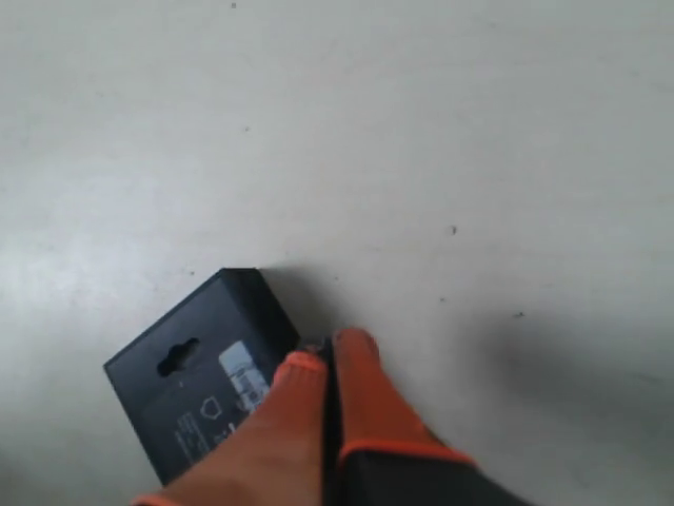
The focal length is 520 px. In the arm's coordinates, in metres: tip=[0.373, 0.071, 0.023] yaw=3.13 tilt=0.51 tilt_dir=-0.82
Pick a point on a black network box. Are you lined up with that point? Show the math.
Black network box: at (197, 371)
Where the gripper would land: (380, 335)
Error right in the image ≈ -0.048 m
Error up in the image ≈ -0.010 m
Image right, in the arm's axes = (cos(yaw), sin(yaw)) = (cos(3.13), sin(3.13)) = (-1.000, 0.012)
Image up, in the arm's axes = (-sin(yaw), cos(yaw)) = (-0.012, -1.000)
Move = error right · image right + error up · image up = -0.048 · (-1.000, 0.012) + (-0.010) · (-0.012, -1.000) = (0.048, 0.009) m
New position = tip + move = (0.373, 0.071) + (0.048, 0.009) = (0.421, 0.080) m
Length of the move = √(0.048² + 0.009²) = 0.049 m
Lined up (within 0.02 m)? 0.049 ≥ 0.02, so no
